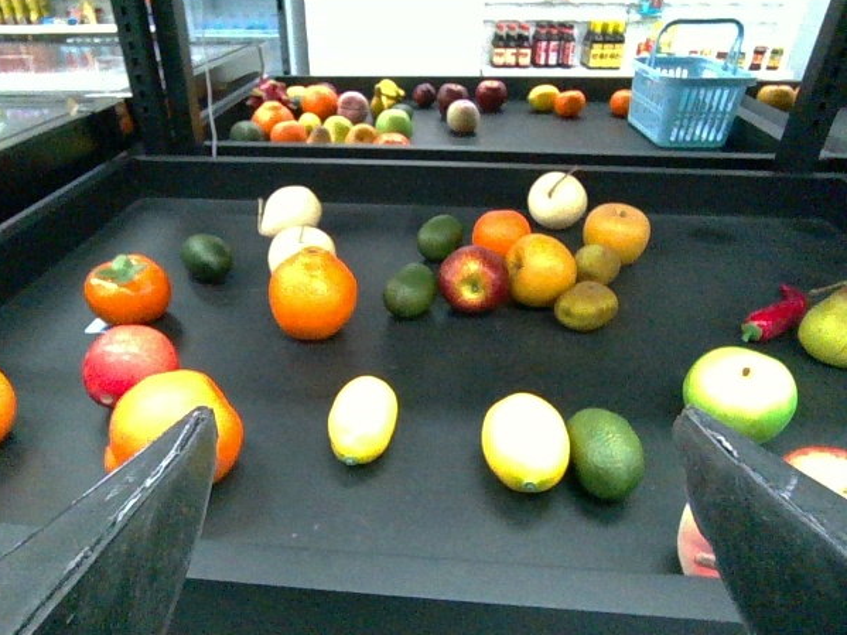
Operator: If the avocado switched sides relative to the gripper, would it end up on the camera's right?
Robot: no
Operator: Mirror the photo across its vertical centre line. From the lemon, which way is the slimmer yellow fruit at column 362, row 417 now, left or right?
Robot: right
Operator: If the arm must stay on the far side of the slimmer yellow fruit at column 362, row 417 from the lemon, which side of the slimmer yellow fruit at column 362, row 417 should it be on, left or right?
Robot: left
